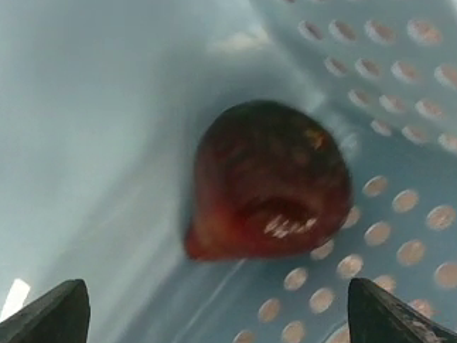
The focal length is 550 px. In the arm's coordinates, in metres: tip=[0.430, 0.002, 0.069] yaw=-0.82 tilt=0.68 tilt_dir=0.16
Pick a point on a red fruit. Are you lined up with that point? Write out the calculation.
Red fruit: pixel (269, 176)
Where the gripper would land if lowered straight down: (155, 230)
Error right in the image: about 0.024 m
Error up in the image: about 0.026 m
Image right, in the arm's axes = (cos(yaw), sin(yaw)) = (cos(-0.82), sin(-0.82)) = (0.682, -0.731)
Image up, in the arm's axes = (-sin(yaw), cos(yaw)) = (0.731, 0.682)
Move = error right * image right + error up * image up = 0.024 * (0.682, -0.731) + 0.026 * (0.731, 0.682) = (0.035, 0.000) m
Goal = tip + move = (0.430, 0.002) + (0.035, 0.000) = (0.465, 0.002) m
Length of the move = sqrt(0.035^2 + 0.000^2) = 0.035 m
Lined up (within 0.02 m)? 0.035 >= 0.02, so no
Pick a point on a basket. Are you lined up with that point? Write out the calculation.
Basket: pixel (71, 24)
Where the gripper would land if lowered straight down: (155, 230)
Error right in the image: about -0.024 m
Error up in the image: about 0.069 m
Image right, in the arm's axes = (cos(yaw), sin(yaw)) = (cos(-0.82), sin(-0.82)) = (0.682, -0.731)
Image up, in the arm's axes = (-sin(yaw), cos(yaw)) = (0.731, 0.682)
Move = error right * image right + error up * image up = -0.024 * (0.682, -0.731) + 0.069 * (0.731, 0.682) = (0.034, 0.065) m
Goal = tip + move = (0.430, 0.002) + (0.034, 0.065) = (0.464, 0.067) m
Length of the move = sqrt(0.034^2 + 0.065^2) = 0.073 m
Lined up (within 0.02 m)? 0.073 >= 0.02, so no
